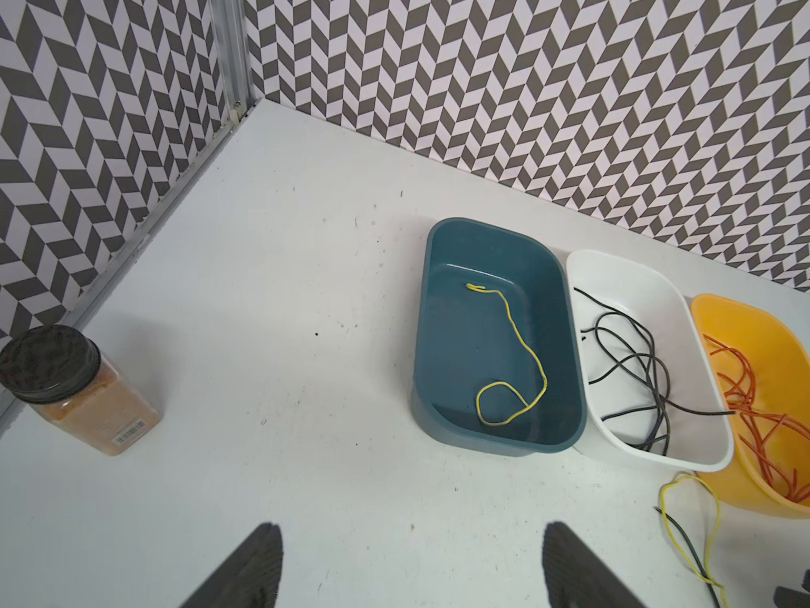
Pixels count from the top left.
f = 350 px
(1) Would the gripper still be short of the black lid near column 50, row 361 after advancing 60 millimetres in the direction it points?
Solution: Yes.
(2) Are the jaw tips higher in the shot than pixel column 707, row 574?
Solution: Yes.
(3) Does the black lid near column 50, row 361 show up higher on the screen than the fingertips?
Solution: Yes.
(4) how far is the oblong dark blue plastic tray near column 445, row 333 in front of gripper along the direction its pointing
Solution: 314 millimetres.
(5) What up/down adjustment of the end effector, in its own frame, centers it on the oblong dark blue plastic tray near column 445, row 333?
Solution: Down: 97 millimetres.
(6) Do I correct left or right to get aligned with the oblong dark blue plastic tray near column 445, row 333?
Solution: Right.
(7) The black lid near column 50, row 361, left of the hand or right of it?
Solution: Left.
